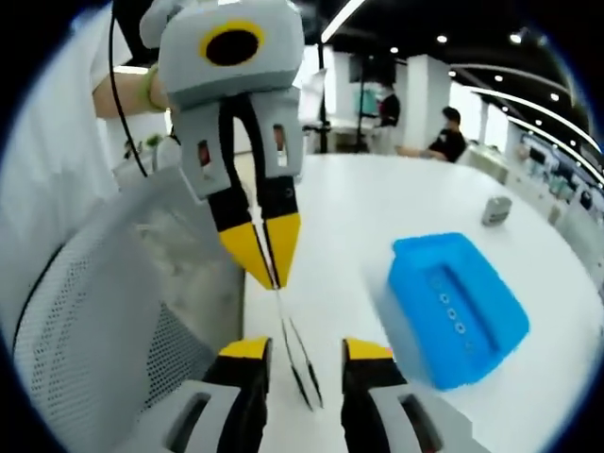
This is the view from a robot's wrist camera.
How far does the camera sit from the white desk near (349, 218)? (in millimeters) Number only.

340

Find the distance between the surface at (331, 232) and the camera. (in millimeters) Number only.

308

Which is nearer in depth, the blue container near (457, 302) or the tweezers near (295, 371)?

tweezers

